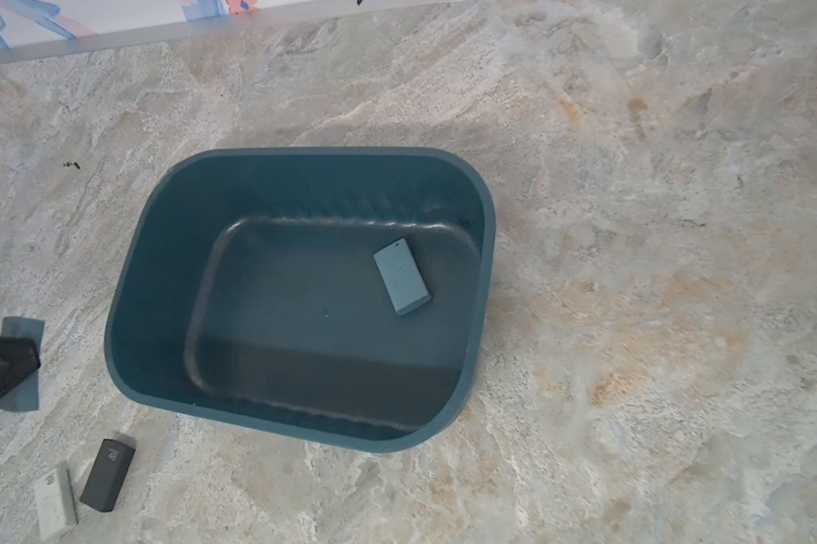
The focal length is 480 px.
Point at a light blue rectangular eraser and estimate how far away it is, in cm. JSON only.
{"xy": [408, 293], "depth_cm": 31.6}
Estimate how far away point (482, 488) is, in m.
0.286
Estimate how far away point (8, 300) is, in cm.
44.3
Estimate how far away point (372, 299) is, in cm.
33.3
